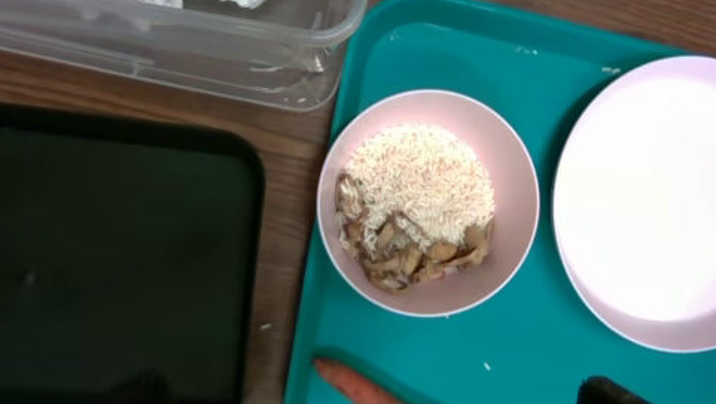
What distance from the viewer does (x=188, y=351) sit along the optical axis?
0.29m

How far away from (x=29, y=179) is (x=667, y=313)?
404 millimetres

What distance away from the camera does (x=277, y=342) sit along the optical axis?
296mm

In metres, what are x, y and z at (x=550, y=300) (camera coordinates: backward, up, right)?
(-0.309, -0.064, 0.126)

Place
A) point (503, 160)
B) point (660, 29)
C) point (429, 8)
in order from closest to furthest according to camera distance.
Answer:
point (503, 160)
point (429, 8)
point (660, 29)

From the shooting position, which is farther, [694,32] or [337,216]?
[694,32]

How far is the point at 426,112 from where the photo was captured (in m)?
0.27

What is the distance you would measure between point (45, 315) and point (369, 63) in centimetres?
24.1

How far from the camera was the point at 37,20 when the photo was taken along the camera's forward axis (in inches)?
10.86

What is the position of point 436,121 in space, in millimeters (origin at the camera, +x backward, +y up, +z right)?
(-280, 46, 46)

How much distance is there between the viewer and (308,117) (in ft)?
0.98

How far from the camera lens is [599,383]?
0.280 feet

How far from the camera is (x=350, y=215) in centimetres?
27.5

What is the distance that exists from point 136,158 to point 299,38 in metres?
0.14

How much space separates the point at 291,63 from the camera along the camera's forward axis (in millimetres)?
289

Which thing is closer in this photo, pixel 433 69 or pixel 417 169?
pixel 417 169

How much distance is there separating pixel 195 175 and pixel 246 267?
0.203 ft

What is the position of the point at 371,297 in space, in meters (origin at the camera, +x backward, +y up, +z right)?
(-0.253, -0.050, 0.007)

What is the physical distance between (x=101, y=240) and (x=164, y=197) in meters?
0.04

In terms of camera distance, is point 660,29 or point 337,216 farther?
point 660,29

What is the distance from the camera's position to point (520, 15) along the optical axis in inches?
11.56

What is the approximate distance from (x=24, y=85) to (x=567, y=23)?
0.32 meters

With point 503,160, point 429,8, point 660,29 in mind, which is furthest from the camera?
point 660,29
